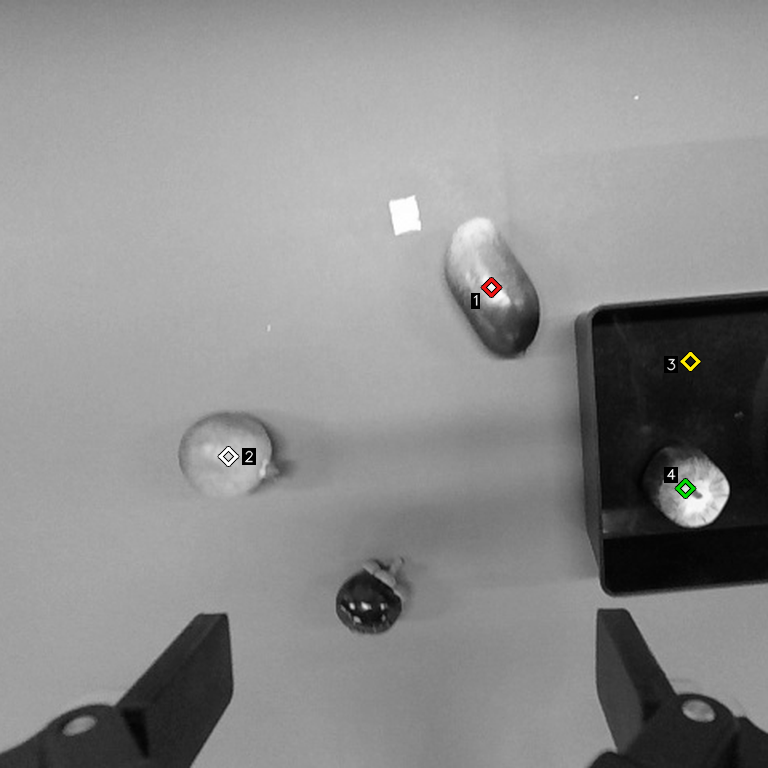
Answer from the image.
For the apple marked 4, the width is 0.073m.
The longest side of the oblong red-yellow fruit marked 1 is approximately 0.117m.
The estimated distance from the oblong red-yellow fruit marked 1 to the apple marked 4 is 0.242m.
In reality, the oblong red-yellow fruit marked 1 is 0.063m wide.
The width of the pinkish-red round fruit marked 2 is 0.078m.
